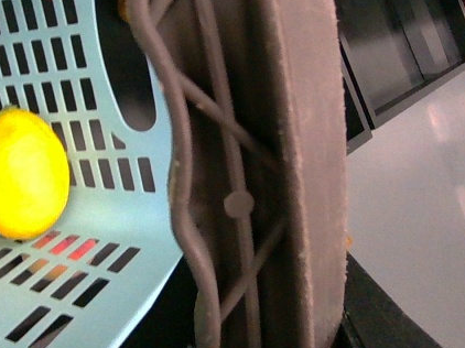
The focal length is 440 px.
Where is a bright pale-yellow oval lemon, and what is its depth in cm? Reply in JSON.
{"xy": [20, 171], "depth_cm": 26.3}
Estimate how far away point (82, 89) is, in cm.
27.8
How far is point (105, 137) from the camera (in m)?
0.281
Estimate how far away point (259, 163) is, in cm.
6.9
